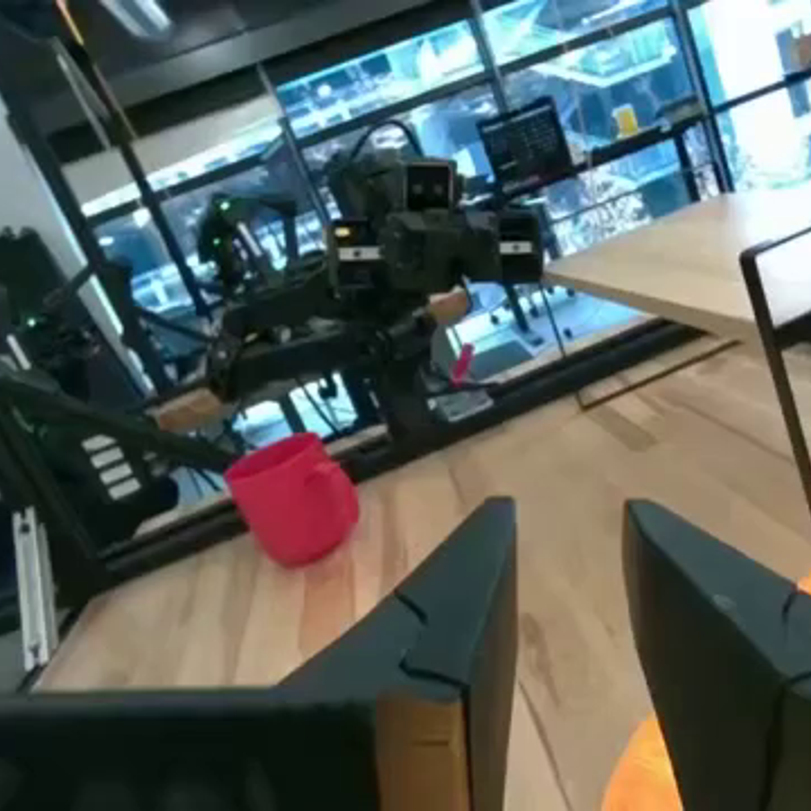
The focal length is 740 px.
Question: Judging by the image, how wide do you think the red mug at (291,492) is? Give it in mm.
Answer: From the image, the width of the red mug at (291,492) is estimated at 90 mm.

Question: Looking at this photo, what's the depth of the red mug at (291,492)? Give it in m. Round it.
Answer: Seen from the camera, the red mug at (291,492) lies at a depth of 0.60 m.

